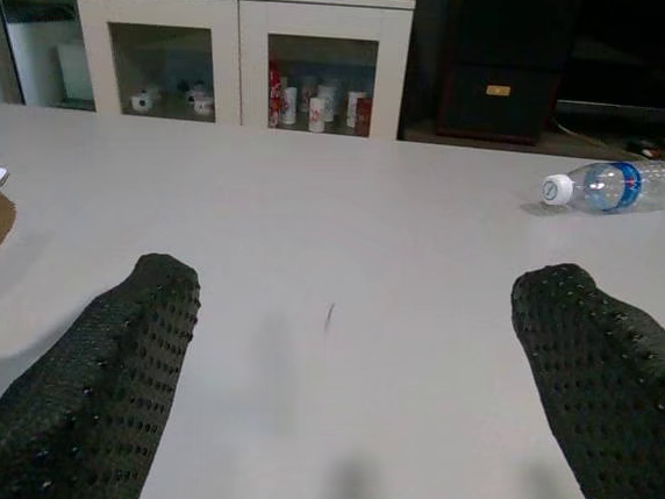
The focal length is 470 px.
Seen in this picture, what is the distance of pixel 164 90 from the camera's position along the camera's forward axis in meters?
1.12

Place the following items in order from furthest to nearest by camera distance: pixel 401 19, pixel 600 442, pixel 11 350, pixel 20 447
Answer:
pixel 401 19 > pixel 11 350 > pixel 600 442 > pixel 20 447

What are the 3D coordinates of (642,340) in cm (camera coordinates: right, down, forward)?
(4.7, 1.4, 7.2)

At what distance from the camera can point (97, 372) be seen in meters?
0.06

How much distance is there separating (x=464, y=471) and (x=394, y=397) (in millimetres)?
49

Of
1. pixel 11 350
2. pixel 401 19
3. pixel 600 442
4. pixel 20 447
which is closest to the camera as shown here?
pixel 20 447

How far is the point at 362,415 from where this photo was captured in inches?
9.29

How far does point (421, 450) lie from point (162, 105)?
1.12m

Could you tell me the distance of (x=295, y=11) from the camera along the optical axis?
0.97 m

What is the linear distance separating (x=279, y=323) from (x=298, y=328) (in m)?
0.01

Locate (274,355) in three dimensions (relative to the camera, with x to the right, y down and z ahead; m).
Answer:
(-0.033, 0.059, 0.268)

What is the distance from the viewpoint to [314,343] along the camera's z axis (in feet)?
0.91

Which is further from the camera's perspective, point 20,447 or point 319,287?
point 319,287

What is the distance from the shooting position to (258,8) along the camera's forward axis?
974 mm

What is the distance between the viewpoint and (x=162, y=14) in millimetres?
996

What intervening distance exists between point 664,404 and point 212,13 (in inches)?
43.36

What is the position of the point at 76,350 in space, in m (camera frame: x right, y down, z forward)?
(-0.036, 0.014, 0.066)

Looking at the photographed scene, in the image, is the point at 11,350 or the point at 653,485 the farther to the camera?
the point at 11,350

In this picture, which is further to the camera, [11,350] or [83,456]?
[11,350]

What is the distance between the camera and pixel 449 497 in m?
0.20

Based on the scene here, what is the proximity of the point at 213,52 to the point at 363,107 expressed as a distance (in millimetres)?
356

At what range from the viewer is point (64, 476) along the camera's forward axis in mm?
58
